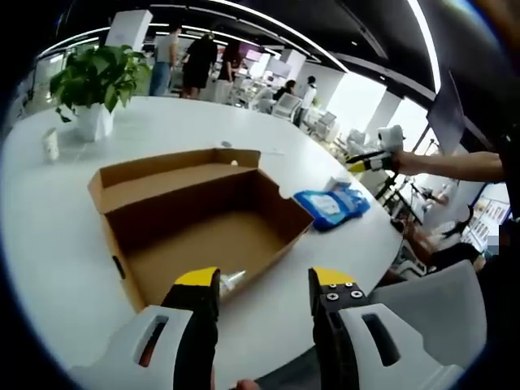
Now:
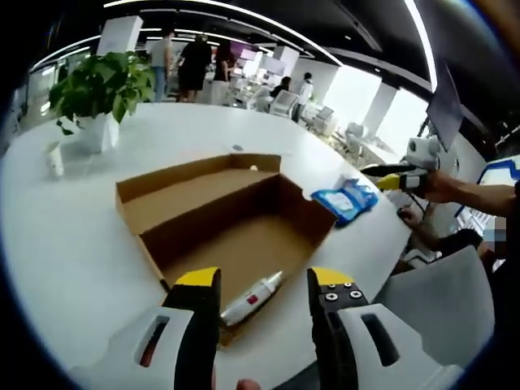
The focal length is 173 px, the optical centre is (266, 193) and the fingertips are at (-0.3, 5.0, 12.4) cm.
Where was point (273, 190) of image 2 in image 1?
[250, 186]
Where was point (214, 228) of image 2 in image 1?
[185, 219]
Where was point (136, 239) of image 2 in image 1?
[102, 218]
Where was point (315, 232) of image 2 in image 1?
[289, 232]
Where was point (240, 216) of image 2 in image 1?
[214, 210]
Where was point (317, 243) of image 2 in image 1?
[289, 243]
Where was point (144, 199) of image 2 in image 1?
[123, 185]
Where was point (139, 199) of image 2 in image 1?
[119, 185]
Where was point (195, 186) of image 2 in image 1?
[171, 176]
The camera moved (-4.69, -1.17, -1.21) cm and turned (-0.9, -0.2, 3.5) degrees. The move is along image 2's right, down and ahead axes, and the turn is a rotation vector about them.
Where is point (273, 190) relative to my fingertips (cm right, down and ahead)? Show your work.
In image 1: (250, 186)
Lens distortion: small
With the camera's turn undone = (250, 186) rotated by (0.9, 0.2, -3.5) degrees = (250, 184)
Shift in x = 250 − 273 = -23 px
Pixels from centre = 250 − 266 = -16 px
Depth = (focal length × move right − pixels from centre × move ahead) ÷ shift = (173 × (-4.69) − (-16) × (-1.21)) ÷ (-23) = (-811.37 − 19.36) ÷ (-23) = -830.73 ÷ (-23) = 36.1 cm
Right of the camera = (x − centre x) × depth ÷ focal length = (273 − 266) × 36.1 ÷ 173 = 1.5 cm
Down from the camera = (y − centre y) × depth ÷ focal length = (190 − 193) × 36.1 ÷ 173 = -0.6 cm
Offset = (right, down, depth) − fingertips = (1.5, -0.6, 36.1) − (-0.3, 5.0, 12.4) = (1.8, -5.6, 23.7) cm
Would the fingertips close on that exact spot? no
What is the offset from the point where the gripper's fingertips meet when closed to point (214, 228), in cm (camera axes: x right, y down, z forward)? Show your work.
In image 1: (185, 219)
Lens distortion: too large to triangulate
Depth by eye ≈ 28.6 cm
Right of the camera ≈ -8.9 cm
Down from the camera ≈ 6.0 cm
Offset = (right, down, depth) − fingertips = (-8.9, 6.0, 28.6) − (-0.3, 5.0, 12.4) = (-8.6, 1.0, 16.2) cm
Would the fingertips close on that exact spot? no
